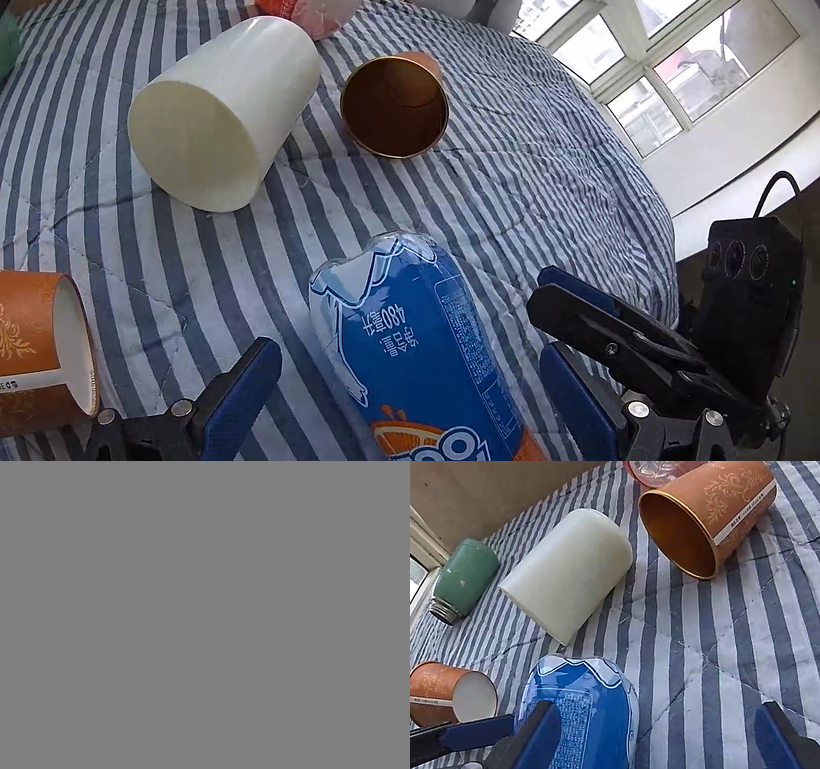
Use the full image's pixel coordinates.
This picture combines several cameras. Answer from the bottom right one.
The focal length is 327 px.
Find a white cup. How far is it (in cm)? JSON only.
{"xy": [570, 575], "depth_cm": 22.7}
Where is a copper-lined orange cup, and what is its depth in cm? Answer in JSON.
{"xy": [708, 517], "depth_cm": 18.2}
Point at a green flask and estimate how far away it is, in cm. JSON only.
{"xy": [465, 580], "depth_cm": 40.3}
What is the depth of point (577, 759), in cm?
12.5
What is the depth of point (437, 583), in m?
0.393
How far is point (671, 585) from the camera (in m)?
0.238
